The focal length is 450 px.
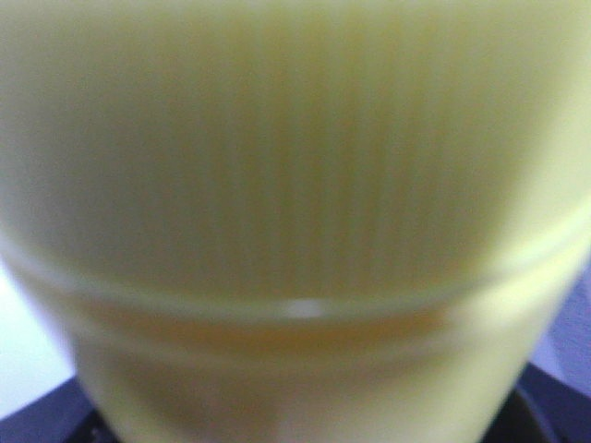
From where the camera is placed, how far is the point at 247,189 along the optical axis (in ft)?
0.452

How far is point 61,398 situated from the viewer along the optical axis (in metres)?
0.069

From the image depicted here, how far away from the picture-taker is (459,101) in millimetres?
143

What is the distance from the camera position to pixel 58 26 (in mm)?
131

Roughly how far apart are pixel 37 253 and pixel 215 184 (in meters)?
0.075

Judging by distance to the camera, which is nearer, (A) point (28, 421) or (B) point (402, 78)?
(A) point (28, 421)

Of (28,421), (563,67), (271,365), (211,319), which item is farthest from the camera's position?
(563,67)

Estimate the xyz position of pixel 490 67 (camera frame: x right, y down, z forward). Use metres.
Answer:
(0.063, -0.045, 0.145)

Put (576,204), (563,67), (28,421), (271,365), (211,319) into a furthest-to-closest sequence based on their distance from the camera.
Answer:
(576,204), (563,67), (211,319), (271,365), (28,421)

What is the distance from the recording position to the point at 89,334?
114mm

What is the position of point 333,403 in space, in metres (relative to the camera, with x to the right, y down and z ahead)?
(0.007, 0.035, 0.083)

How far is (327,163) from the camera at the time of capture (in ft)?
0.447

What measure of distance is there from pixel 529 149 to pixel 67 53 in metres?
0.156

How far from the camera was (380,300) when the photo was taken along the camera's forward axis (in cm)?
14.3

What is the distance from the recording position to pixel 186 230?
144mm

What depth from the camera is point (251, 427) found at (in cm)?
7.8

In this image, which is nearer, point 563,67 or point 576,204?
point 563,67

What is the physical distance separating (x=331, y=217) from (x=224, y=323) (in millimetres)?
46

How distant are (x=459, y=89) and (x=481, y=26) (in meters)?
0.019

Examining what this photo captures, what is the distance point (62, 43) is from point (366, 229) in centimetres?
10.6

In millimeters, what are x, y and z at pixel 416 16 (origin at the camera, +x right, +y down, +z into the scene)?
(36, -57, 133)

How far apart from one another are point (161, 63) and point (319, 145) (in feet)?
0.165

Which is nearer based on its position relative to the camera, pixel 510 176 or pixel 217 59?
pixel 217 59
